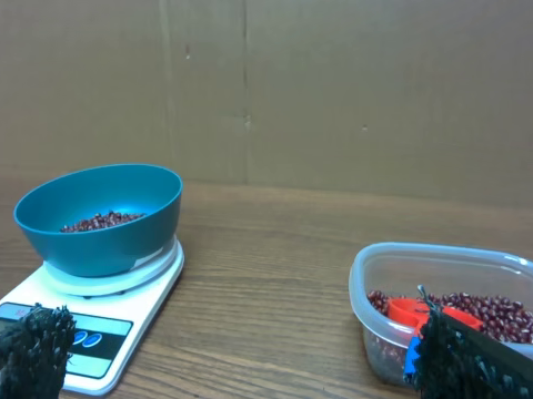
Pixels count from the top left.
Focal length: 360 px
1. For a 9.3 in opening, is the bowl @ column 130, row 187 narrow enough?
Options: No | Yes
Yes
2. From this vantage point, how far off is the red scoop @ column 409, row 310?
Options: 11.0 in | 22.6 in
11.0 in
3. Depth-wise, the scale @ column 112, row 303 or the bowl @ column 130, row 187: which comes first?
Options: the bowl | the scale
the scale
